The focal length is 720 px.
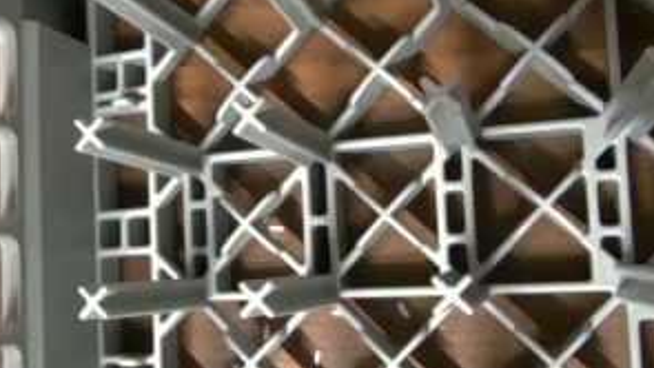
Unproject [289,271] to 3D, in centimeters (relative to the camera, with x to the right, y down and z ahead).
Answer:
(-1.5, 3.4, 28.1)

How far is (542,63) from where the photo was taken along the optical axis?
258mm

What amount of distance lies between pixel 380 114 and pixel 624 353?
0.388 ft

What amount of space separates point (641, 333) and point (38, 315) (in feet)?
0.694

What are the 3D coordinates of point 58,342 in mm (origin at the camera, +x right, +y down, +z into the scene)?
(-105, 62, 267)

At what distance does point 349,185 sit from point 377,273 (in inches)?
1.37

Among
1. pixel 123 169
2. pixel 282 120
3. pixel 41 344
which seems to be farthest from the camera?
pixel 123 169

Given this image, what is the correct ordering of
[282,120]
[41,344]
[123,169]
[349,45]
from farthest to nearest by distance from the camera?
1. [123,169]
2. [349,45]
3. [41,344]
4. [282,120]

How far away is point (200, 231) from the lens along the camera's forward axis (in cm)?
29.0

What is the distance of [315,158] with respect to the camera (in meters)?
0.264

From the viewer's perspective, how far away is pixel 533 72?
0.267 metres

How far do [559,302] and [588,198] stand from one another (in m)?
0.037

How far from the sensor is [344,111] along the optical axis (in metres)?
0.286

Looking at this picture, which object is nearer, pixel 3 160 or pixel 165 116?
pixel 3 160

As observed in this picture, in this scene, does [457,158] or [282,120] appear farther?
[457,158]

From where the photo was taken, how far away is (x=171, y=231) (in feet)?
0.966

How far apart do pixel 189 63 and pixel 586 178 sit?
6.30 inches

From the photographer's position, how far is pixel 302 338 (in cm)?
28.0

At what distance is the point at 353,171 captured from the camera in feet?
0.914

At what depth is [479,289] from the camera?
0.260m

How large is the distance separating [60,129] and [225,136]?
66 millimetres

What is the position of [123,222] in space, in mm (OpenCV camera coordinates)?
(-86, 16, 294)

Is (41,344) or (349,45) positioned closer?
(41,344)
